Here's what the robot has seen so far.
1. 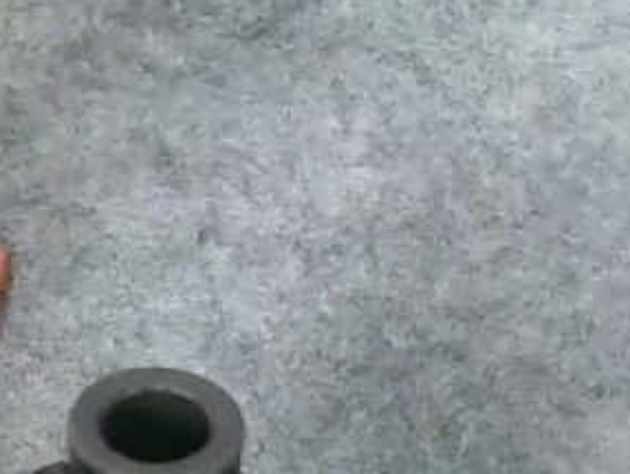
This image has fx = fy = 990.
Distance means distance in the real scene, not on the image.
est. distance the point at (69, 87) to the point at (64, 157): 2.3 centimetres.
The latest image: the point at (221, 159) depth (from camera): 27.7 centimetres.
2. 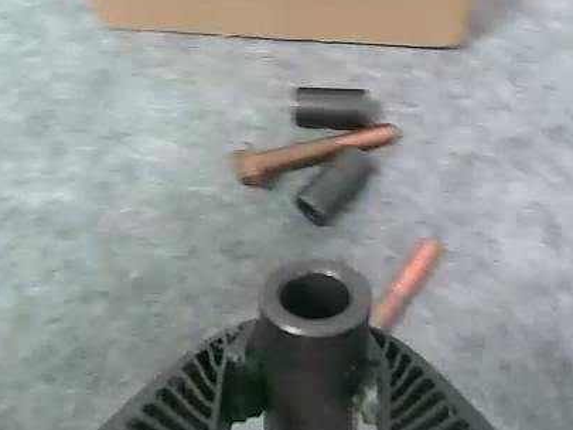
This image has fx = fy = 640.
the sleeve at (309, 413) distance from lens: 11.3 centimetres.
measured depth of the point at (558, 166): 28.1 centimetres.
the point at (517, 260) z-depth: 26.2 centimetres.
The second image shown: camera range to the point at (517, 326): 24.9 centimetres.
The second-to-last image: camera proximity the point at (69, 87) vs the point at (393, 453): The point at (393, 453).
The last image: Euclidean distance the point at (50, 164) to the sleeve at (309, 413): 23.1 centimetres.
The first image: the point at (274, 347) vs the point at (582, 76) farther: The point at (582, 76).
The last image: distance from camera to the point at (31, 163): 30.9 centimetres.
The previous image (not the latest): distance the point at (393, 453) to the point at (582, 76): 12.5 centimetres.
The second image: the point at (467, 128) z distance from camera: 29.6 centimetres.
